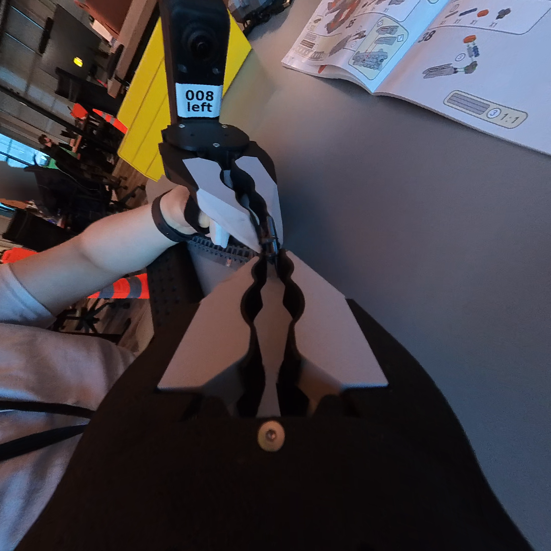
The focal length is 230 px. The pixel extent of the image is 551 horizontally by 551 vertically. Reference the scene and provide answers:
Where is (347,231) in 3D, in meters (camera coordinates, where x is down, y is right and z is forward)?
(-0.035, 0.058, 0.184)

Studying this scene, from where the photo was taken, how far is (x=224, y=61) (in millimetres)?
182

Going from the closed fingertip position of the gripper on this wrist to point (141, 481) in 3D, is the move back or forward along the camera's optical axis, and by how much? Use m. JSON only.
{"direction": "back", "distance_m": 0.109}

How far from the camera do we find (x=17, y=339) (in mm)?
315

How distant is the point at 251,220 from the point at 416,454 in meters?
0.136

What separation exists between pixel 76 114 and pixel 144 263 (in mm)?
6531

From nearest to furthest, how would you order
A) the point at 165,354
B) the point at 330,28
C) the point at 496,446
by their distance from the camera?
the point at 165,354 < the point at 496,446 < the point at 330,28

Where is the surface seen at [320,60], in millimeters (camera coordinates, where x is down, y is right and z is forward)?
(-227, 48, 244)

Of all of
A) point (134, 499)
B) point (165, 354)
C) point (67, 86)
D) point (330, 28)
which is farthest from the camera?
point (67, 86)

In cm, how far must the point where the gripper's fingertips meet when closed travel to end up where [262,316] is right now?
8.8

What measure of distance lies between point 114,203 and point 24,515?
3.662 m

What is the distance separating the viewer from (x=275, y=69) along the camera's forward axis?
317 millimetres

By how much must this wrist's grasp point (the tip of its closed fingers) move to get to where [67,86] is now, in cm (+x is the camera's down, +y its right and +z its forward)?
(-111.0, -123.7, 122.3)

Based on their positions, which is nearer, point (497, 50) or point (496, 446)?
point (496, 446)

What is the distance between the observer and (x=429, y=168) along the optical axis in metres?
0.154

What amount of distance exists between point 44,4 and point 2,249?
4.542 m

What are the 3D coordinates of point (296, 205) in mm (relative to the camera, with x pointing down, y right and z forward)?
(-69, 21, 228)

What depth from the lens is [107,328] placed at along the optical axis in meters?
2.658

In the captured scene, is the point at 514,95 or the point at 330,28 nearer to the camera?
the point at 514,95

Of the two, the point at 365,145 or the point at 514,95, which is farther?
the point at 365,145

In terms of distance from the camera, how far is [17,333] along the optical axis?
32.4 cm

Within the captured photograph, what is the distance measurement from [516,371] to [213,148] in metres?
0.241

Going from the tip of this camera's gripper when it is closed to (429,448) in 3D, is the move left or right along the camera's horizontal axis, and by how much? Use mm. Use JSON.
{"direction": "right", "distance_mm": 36}

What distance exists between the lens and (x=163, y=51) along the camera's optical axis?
1.560ft

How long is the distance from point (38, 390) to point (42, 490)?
10.7 cm

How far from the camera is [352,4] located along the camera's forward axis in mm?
235

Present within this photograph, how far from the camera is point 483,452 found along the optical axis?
109mm
